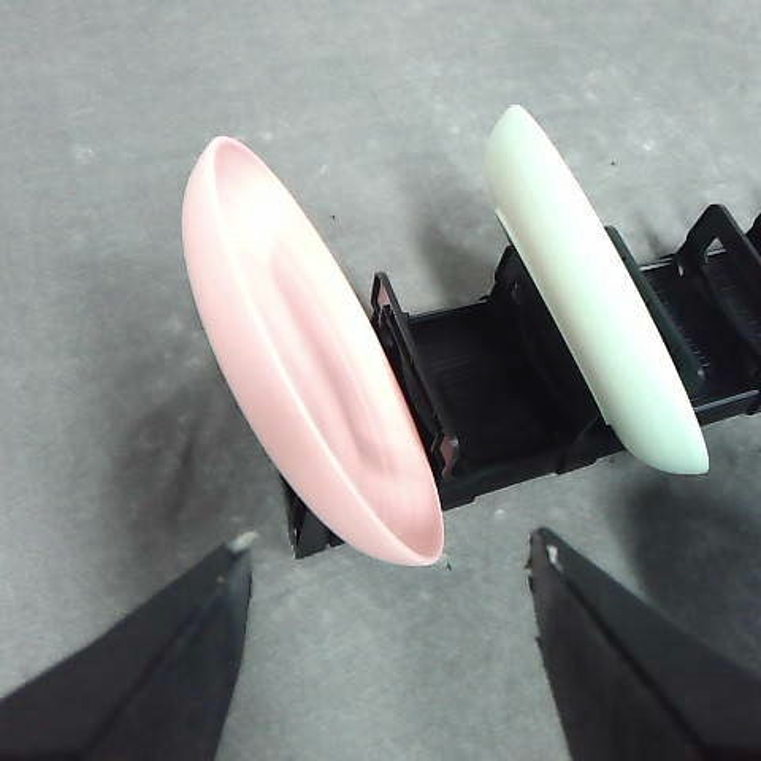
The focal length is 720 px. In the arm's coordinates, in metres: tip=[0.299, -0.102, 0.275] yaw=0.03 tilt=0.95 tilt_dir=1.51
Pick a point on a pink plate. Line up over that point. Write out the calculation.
Pink plate: pixel (311, 357)
Where the gripper would land: (326, 750)
Error right in the picture: about -0.020 m
Error up in the picture: about 0.171 m
Picture right, in the arm's axes = (cos(yaw), sin(yaw)) = (cos(0.03), sin(0.03)) = (1.000, 0.030)
Picture up, in the arm's axes = (-sin(yaw), cos(yaw)) = (-0.030, 1.000)
Move = error right * picture right + error up * picture up = -0.020 * (1.000, 0.030) + 0.171 * (-0.030, 1.000) = (-0.025, 0.170) m
Target = tip + move = (0.299, -0.102) + (-0.025, 0.170) = (0.274, 0.068) m
Distance to move = sqrt((-0.025)^2 + 0.170^2) = 0.172 m
Lined up before the move (within 0.02 m)? 0.172 >= 0.02, so no
